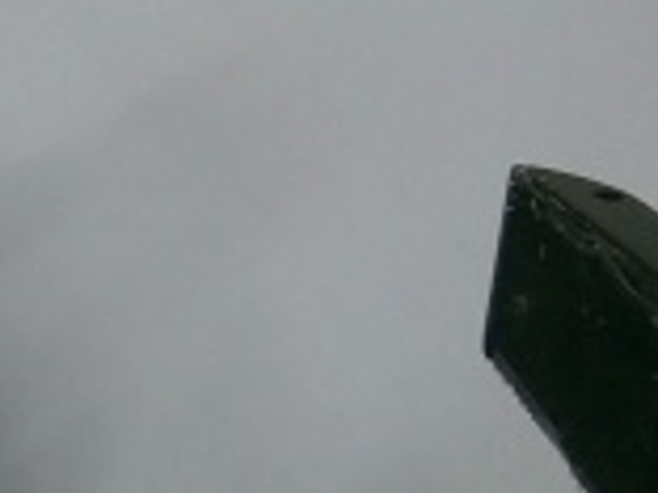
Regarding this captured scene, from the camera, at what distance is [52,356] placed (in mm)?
182

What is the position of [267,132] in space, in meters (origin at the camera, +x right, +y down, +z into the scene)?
(-0.015, -0.026, 0.212)

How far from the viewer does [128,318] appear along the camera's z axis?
0.620 feet

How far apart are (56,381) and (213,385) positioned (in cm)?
3.2

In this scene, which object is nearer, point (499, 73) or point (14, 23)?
point (14, 23)

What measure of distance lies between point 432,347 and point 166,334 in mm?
58

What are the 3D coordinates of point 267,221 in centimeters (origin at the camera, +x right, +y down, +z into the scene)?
(-1.4, -0.6, 20.4)

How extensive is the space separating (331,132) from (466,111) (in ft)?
0.112

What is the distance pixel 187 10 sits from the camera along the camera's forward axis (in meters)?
0.217

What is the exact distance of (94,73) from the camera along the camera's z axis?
0.205m

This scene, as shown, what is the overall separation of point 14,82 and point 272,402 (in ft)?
0.301

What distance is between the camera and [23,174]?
193 millimetres

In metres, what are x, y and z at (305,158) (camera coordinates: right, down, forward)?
(-0.006, -0.020, 0.212)

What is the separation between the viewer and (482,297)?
213mm

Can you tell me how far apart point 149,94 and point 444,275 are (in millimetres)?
78

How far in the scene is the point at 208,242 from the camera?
0.199 meters

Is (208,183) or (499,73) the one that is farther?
(499,73)

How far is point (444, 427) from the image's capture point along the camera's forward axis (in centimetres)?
20.0

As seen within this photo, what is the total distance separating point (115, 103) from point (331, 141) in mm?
50

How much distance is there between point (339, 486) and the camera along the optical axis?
19.0 cm
